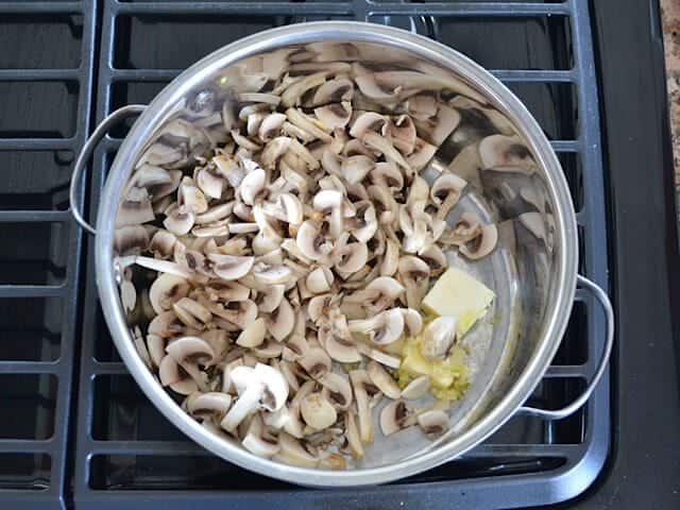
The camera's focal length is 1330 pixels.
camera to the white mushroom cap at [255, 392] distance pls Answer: 773 mm.
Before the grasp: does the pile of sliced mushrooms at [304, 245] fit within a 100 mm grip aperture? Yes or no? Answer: No.
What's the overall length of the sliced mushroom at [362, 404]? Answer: 44 mm.
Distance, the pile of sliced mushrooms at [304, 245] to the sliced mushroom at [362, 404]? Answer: 103 mm.
